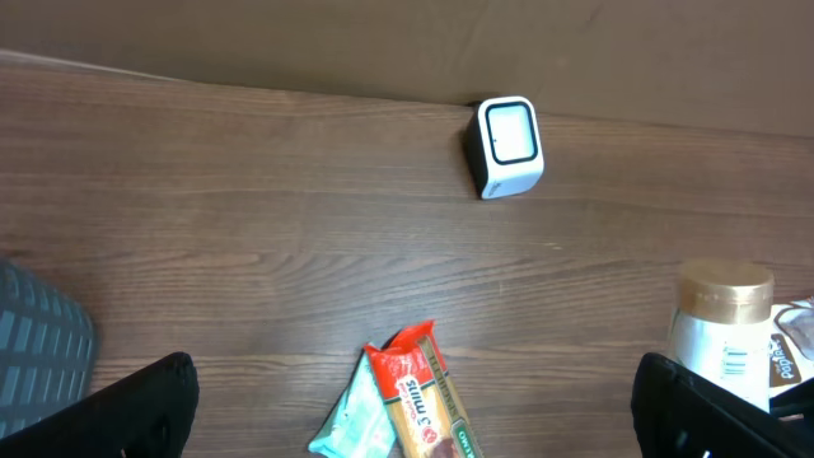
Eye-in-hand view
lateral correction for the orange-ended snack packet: Right.
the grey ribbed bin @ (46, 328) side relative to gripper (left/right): Left.
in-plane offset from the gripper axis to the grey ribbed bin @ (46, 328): 30.5 centimeters to the left; 15.3 centimeters down.
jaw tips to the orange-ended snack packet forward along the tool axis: 27.2 centimeters.
